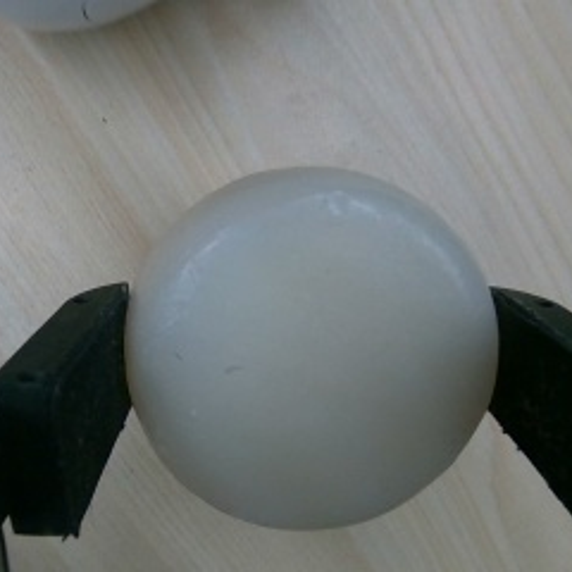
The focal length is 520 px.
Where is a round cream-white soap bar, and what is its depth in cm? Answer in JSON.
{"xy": [313, 332], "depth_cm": 7.6}
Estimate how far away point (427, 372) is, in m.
0.08
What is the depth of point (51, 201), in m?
0.15
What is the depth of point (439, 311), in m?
0.08
